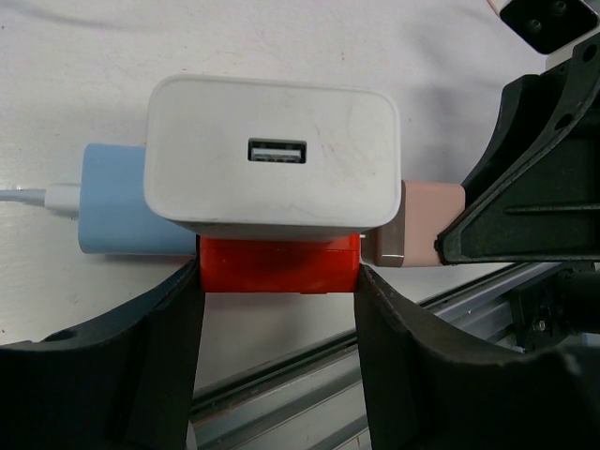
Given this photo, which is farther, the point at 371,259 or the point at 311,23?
the point at 311,23

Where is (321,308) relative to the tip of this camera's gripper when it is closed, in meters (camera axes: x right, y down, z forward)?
(0.019, 0.031, 0.071)

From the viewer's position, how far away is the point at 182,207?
0.08 metres

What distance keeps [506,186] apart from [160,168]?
15.1cm

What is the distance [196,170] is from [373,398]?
78 mm

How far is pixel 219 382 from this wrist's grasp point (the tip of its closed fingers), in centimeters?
7.6

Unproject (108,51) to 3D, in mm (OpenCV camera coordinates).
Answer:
(-87, -81, 167)

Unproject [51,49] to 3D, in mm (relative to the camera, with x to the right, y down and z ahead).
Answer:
(-105, -76, 154)

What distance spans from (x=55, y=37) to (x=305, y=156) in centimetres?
14.6

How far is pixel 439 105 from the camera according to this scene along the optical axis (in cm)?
31.5

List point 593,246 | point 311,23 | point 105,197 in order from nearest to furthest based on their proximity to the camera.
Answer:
1. point 105,197
2. point 593,246
3. point 311,23

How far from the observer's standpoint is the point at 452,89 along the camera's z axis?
33.0cm

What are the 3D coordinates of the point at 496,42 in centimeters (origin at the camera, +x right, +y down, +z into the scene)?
(21.3, -19.9, 39.0)

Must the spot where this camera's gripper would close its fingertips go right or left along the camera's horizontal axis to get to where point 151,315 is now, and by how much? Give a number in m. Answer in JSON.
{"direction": "left", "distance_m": 0.030}

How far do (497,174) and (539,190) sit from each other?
32 mm

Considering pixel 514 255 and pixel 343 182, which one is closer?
pixel 343 182

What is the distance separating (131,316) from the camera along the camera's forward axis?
0.09 meters

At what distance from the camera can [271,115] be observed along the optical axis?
8.0cm

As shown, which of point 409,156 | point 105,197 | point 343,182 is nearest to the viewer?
point 343,182

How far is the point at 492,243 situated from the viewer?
6.58 inches

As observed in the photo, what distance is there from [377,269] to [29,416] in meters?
0.22

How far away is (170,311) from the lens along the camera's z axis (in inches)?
3.75

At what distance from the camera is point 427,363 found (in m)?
0.06

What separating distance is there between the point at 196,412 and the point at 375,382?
0.11 meters

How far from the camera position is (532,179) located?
16.6cm

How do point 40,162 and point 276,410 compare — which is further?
point 276,410

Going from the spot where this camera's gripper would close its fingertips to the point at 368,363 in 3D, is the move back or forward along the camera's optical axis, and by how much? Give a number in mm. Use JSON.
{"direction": "back", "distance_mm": 40}
